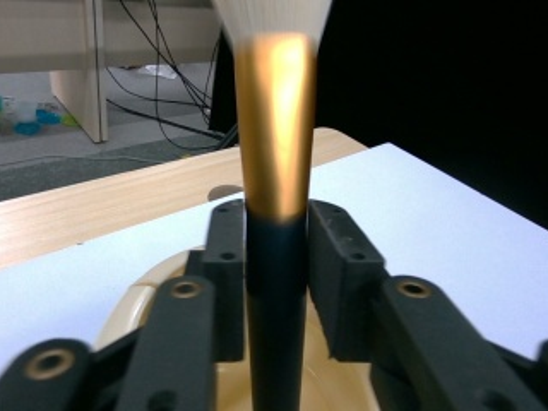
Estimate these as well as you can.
<question>Okay, pixel 387,182 versus the makeup brush at pixel 276,172: which one's closer to the camera?</question>
<answer>The makeup brush at pixel 276,172</answer>
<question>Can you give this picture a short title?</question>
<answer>Makeup brush in a robot gripper</answer>
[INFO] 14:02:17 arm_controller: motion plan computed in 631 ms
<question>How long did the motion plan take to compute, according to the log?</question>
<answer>The log says the motion plan was computed in 631 ms.</answer>
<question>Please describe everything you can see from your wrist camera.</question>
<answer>My black gripper fingers are holding a makeup brush upright, with a dark handle, a shiny gold ferrule and pale bristles. Below it is a cream-coloured, rounded object on a white surface, on top of a light wooden table. In the background there are black cables on a grey floor, a pale piece of furniture and a large dark area on the right.</answer>
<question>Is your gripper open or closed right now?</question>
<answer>It's closed around the object between its fingers.</answer>
